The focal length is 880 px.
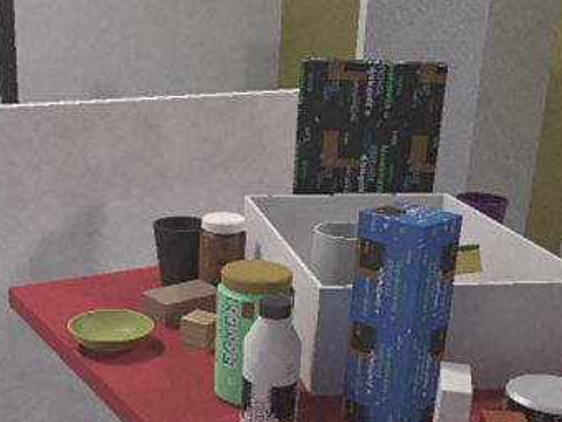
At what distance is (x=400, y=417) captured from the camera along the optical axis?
830mm

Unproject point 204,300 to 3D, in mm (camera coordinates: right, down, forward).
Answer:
(-98, 114, 1117)

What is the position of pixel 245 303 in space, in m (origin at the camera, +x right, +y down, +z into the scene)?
(-0.034, 0.090, 0.853)

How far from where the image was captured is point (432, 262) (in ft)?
2.65

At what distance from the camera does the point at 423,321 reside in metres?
0.82

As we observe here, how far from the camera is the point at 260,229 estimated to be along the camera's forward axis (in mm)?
1170

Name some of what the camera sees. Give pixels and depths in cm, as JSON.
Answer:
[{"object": "box", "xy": [399, 316], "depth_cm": 81.5}, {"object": "jar", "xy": [220, 245], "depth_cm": 114.8}]

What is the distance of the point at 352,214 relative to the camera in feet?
4.31

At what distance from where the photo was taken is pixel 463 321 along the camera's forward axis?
3.093 ft

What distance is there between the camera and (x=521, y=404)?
34.23 inches

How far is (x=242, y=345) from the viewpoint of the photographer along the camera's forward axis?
86.4cm
